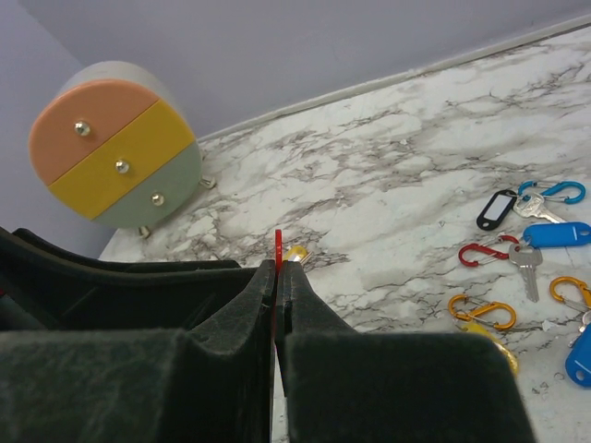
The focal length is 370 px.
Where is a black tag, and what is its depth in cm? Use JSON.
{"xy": [500, 205], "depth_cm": 34.7}
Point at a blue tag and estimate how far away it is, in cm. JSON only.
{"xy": [575, 233], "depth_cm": 29.5}
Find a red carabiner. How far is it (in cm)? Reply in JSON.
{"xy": [483, 248], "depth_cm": 32.7}
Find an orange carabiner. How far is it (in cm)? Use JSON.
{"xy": [485, 308], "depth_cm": 29.6}
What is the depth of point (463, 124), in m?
0.445
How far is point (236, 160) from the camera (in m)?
0.678
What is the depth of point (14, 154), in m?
0.650
